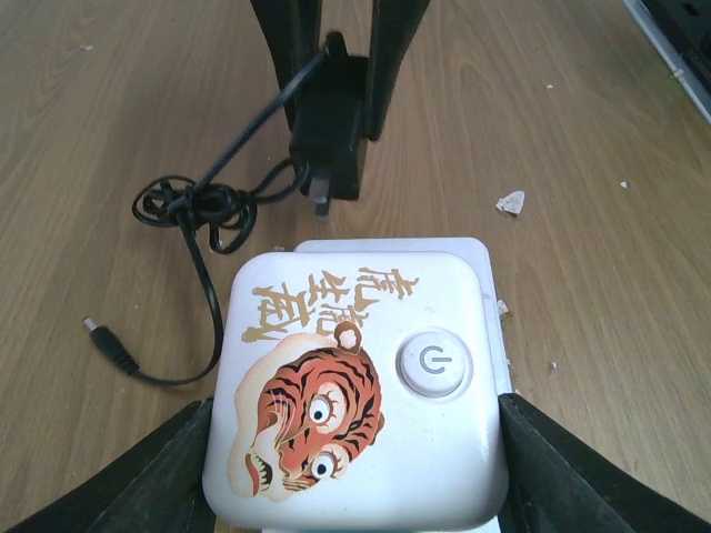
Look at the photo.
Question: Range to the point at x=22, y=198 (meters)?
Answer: It's 0.240 m away.

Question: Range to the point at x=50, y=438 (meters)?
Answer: It's 0.169 m away.

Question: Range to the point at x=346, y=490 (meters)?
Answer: It's 0.075 m away.

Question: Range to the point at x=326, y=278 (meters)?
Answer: It's 0.095 m away.

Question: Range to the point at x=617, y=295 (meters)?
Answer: It's 0.189 m away.

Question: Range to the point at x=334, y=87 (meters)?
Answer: It's 0.168 m away.

